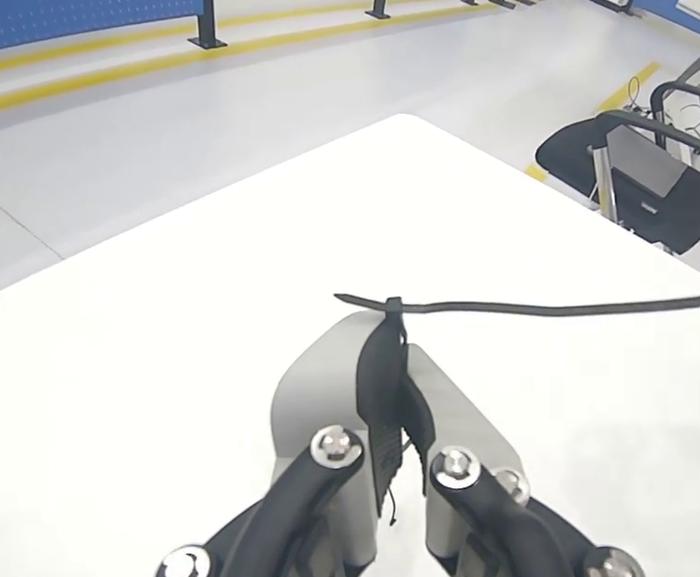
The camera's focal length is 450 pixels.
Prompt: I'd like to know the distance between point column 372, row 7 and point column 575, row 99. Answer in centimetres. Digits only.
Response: 145.9

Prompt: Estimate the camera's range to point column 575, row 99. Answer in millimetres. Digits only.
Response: 2754

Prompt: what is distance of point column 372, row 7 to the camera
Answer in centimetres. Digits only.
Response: 313.4

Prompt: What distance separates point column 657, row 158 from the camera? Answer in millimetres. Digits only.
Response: 1111

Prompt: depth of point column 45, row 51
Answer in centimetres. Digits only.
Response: 190.9

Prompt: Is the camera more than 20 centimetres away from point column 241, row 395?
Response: Yep

